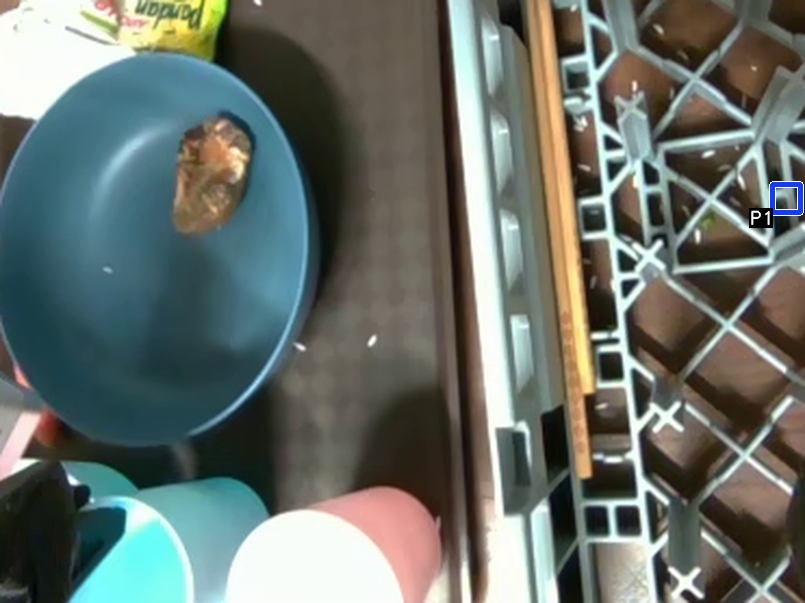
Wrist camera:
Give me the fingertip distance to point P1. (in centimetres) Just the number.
25.5
